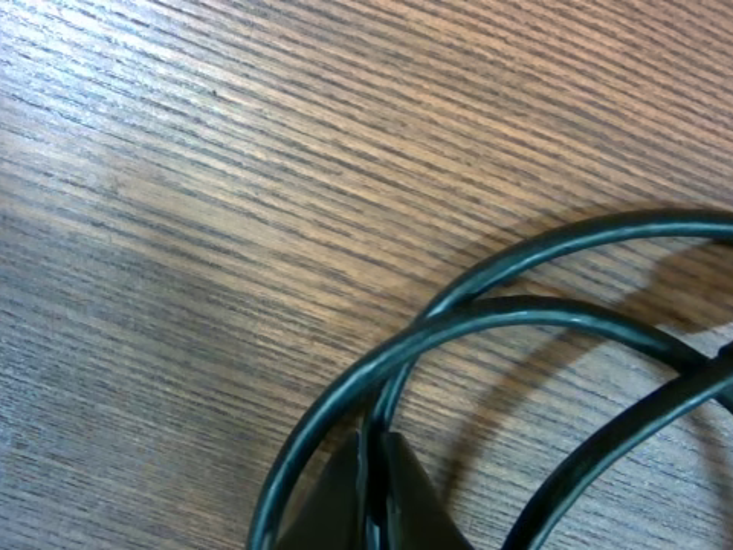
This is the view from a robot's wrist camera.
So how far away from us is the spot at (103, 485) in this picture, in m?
0.102 meters

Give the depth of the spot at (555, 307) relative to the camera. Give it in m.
0.094 meters

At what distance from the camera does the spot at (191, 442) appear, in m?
0.101 meters

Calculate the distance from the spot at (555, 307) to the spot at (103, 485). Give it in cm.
9.8 centimeters

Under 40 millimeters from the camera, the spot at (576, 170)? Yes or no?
no

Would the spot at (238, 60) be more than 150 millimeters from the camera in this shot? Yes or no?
no

